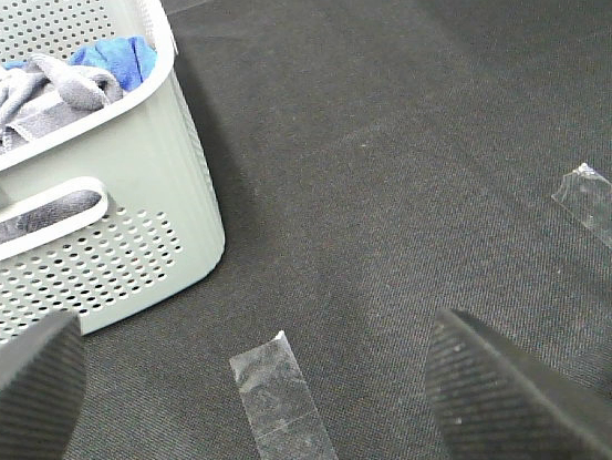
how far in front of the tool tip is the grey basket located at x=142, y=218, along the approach approximately 23.2 cm
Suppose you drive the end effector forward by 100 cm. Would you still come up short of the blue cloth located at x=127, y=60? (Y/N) N
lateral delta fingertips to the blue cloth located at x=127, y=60 left 11.4 cm
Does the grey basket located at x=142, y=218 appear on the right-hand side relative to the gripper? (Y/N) N
